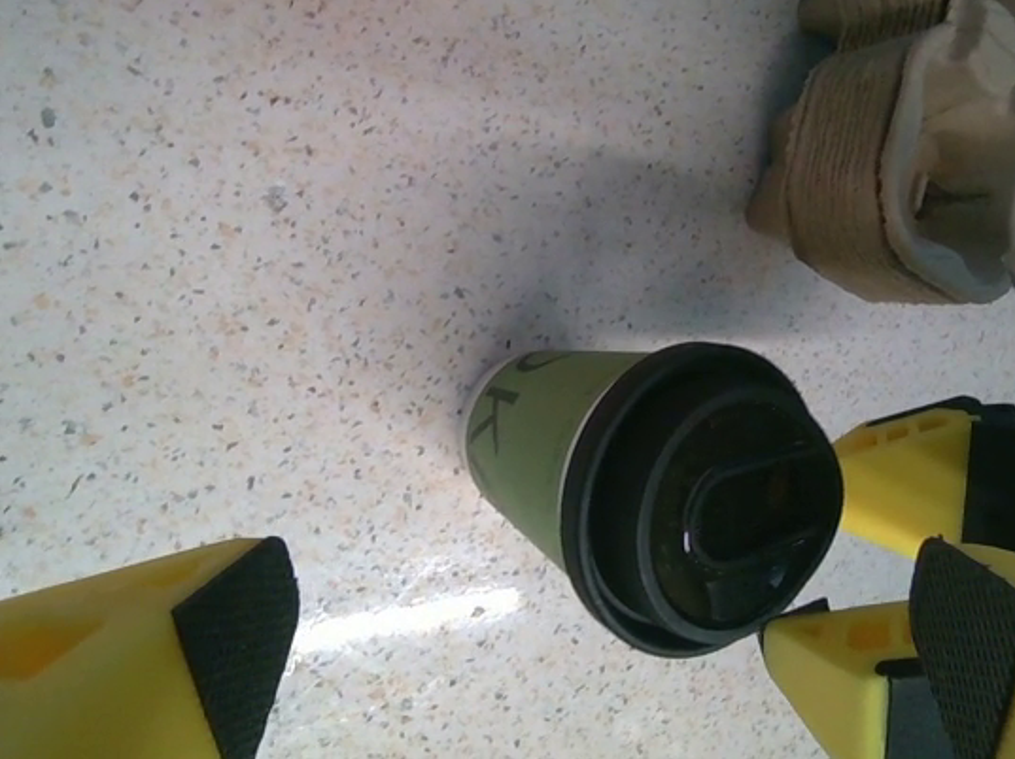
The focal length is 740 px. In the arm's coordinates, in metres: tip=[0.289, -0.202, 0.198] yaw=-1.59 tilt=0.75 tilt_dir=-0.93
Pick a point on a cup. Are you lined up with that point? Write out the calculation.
Cup: pixel (556, 442)
Going straight down, the gripper lands at: (277, 390)
Error right in the picture ≈ 0.054 m
Error up in the picture ≈ -0.008 m
Picture right, in the arm's axes = (cos(yaw), sin(yaw)) = (cos(-1.59), sin(-1.59)) = (-0.019, -1.000)
Picture up, in the arm's axes = (-sin(yaw), cos(yaw)) = (1.000, -0.019)
Move = error right × picture right + error up × picture up = 0.054 × (-0.019, -1.000) + (-0.008) × (1.000, -0.019) = (-0.009, -0.054) m
Goal = tip + move = (0.289, -0.202) + (-0.009, -0.054) = (0.280, -0.256) m
Distance to move = √((-0.009)² + (-0.054)²) = 0.055 m
Lined up (within 0.02 m)? 0.055 ≥ 0.02, so no
